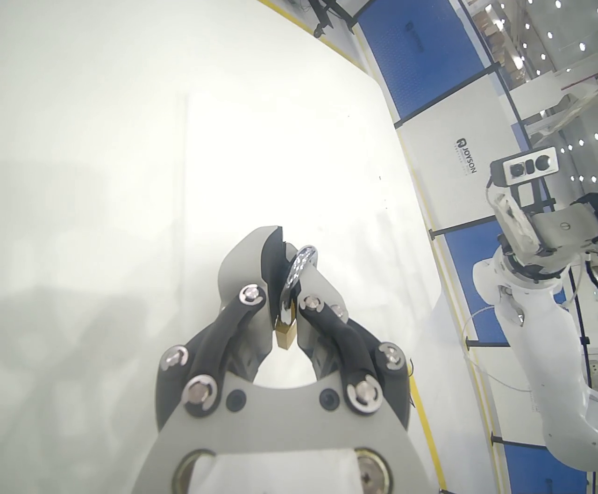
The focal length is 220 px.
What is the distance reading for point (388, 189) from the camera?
1.512 feet

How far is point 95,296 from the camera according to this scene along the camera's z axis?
0.120m

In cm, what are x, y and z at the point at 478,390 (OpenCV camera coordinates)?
(236.7, 180.7, 261.4)

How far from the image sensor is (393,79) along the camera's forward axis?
2565 millimetres

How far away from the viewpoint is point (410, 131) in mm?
2580

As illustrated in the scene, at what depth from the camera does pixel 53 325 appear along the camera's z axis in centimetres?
10.5

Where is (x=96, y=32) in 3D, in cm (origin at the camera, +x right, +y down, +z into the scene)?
(-14.2, -15.7, 14.3)

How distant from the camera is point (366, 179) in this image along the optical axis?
0.394 meters

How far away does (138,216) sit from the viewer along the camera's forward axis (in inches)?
5.63

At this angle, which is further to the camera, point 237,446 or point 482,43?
point 482,43

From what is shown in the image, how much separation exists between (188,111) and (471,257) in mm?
3165

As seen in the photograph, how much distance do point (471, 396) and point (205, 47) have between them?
3655 mm

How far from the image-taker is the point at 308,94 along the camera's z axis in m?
0.322

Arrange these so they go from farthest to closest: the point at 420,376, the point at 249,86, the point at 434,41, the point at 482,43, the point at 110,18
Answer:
the point at 434,41
the point at 482,43
the point at 420,376
the point at 249,86
the point at 110,18

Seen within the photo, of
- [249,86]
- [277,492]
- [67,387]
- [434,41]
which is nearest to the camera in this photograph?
[277,492]

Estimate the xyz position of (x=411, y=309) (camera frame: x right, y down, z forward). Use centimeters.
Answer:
(22.7, 11.7, 41.2)

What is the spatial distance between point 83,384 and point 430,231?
3177 mm

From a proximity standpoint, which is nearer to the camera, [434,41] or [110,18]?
[110,18]

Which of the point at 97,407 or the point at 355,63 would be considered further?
the point at 355,63

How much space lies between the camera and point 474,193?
7.532 ft

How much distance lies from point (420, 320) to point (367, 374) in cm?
44.8

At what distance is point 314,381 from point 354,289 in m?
0.125

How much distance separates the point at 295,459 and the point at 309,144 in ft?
1.009
